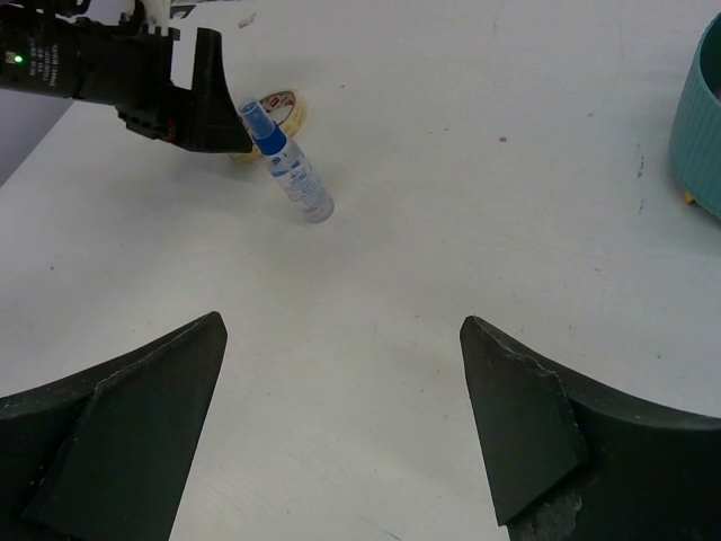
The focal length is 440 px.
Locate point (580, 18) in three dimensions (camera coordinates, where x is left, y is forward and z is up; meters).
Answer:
(-0.217, 0.431, 0.255)

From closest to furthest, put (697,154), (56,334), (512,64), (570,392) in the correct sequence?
(570,392)
(697,154)
(512,64)
(56,334)

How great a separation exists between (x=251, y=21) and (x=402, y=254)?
493mm

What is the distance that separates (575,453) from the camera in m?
0.07

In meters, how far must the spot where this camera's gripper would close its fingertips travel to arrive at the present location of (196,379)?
0.05

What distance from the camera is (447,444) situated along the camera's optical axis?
0.956 feet

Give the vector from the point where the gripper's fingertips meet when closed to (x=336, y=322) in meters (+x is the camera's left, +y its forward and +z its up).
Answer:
(0.014, 0.212, -0.021)

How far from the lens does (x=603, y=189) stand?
1.110 ft

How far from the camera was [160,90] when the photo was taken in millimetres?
370

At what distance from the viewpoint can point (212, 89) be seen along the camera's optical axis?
15.03 inches

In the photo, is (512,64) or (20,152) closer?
(512,64)

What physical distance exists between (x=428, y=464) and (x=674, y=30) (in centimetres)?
42.3

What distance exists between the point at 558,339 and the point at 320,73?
41.2 centimetres

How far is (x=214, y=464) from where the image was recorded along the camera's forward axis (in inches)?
13.34

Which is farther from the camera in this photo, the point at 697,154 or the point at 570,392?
the point at 697,154

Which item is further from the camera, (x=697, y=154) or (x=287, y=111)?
(x=287, y=111)

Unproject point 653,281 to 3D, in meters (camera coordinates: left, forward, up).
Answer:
(-0.198, 0.295, -0.003)

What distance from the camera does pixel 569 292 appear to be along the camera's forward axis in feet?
1.02

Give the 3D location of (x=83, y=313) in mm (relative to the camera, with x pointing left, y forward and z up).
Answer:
(298, 471, -40)

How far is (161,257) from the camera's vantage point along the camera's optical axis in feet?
1.55

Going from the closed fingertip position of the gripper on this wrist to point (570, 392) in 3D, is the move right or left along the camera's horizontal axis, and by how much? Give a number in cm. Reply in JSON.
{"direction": "right", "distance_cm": 4.6}

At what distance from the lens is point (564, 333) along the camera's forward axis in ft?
0.98

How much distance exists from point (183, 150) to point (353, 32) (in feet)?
0.85

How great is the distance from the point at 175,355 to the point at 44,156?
738mm

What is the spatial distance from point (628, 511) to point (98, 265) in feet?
1.83

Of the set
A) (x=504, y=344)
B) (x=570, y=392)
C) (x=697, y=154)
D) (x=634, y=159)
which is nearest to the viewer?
(x=570, y=392)

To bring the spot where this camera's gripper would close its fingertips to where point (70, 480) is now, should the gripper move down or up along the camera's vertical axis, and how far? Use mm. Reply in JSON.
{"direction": "down", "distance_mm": 17}
